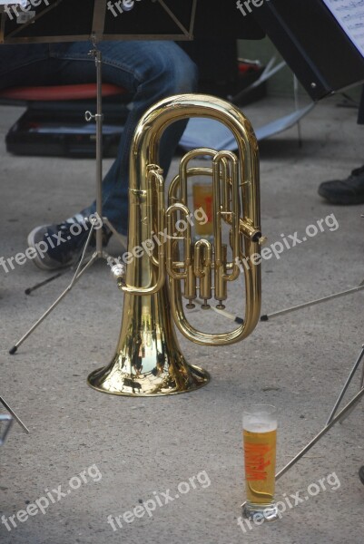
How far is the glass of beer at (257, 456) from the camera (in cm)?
408.2
